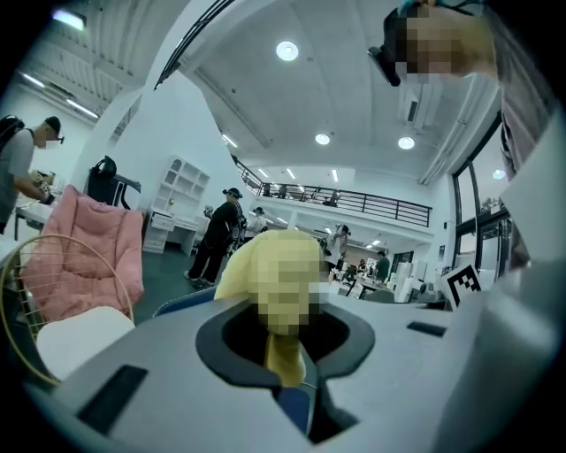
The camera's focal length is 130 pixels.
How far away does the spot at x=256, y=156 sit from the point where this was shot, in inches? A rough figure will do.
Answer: roughly 288 inches
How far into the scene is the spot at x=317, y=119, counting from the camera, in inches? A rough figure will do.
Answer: roughly 176 inches
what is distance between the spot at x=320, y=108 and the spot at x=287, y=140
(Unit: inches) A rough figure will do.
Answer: roughly 96 inches
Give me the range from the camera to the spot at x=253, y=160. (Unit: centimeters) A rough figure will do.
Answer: roughly 745 centimeters
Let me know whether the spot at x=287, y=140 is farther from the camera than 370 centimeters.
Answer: yes
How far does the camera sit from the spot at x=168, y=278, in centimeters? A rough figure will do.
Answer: roughly 144 centimeters
